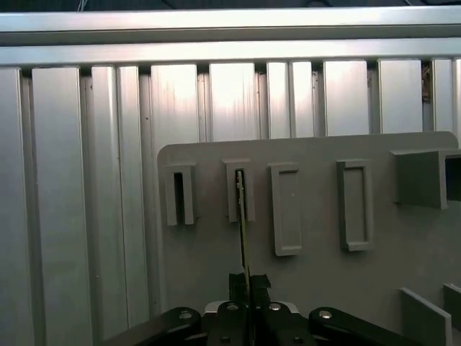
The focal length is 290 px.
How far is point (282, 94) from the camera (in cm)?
19.8
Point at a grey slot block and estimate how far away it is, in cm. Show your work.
Pixel: (284, 173)
Endpoints: (284, 163), (289, 254)
Size in the image = √((289 - 284)² + (254 - 163)²) = 91 px
Actual size ≈ 5.8 cm
Distance from the camera = focal length × actual size / size in the image = 290 × 5.8 / 91 = 18.5 cm
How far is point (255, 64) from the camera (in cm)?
19.9
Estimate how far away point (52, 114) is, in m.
0.192
